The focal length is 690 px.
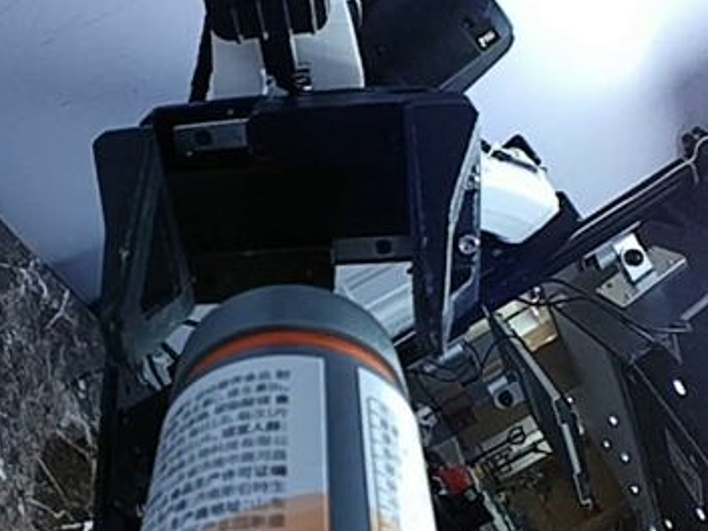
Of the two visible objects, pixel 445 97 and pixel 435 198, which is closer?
pixel 435 198

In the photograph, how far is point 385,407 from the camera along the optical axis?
119mm

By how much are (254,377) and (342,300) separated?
0.107 feet

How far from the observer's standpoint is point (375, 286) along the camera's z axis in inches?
22.67

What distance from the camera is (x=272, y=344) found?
124 mm

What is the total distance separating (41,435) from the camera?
19.39 inches

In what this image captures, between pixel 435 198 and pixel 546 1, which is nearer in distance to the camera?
pixel 435 198

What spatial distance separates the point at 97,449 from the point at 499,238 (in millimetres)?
382

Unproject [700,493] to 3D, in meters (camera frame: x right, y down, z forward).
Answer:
(2.977, 1.850, 5.130)

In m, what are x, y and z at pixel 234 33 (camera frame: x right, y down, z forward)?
(-0.034, -0.069, 0.195)

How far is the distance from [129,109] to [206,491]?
641 mm

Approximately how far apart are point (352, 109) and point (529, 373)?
2.602 ft

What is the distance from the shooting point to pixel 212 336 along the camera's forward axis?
132 mm

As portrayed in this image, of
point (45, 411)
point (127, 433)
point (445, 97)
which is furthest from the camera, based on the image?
point (127, 433)

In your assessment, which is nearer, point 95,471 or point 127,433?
point 95,471

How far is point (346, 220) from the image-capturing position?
237 millimetres

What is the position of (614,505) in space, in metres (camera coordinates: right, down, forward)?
(2.525, 2.220, 5.993)

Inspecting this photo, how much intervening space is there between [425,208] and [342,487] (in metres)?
0.092

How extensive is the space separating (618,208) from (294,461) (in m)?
0.862

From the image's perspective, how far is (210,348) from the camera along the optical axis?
129 mm

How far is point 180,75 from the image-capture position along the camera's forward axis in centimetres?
66.5

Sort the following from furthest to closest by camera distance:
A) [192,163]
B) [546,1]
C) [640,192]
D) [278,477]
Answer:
[640,192] > [546,1] > [192,163] > [278,477]

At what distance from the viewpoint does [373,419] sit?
4.49 inches
